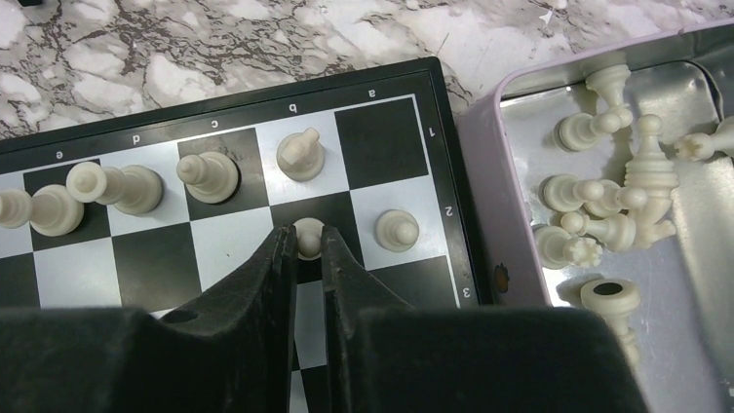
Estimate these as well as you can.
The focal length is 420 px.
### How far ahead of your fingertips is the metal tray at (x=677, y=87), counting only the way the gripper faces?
Close to 0.065m.

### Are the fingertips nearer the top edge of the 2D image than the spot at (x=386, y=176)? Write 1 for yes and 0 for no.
0.

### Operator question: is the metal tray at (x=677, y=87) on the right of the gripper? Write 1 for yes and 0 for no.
1

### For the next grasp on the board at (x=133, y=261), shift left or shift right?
For the board at (x=133, y=261), it's left.

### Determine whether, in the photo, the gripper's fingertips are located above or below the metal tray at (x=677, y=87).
In the photo, the gripper's fingertips are below the metal tray at (x=677, y=87).

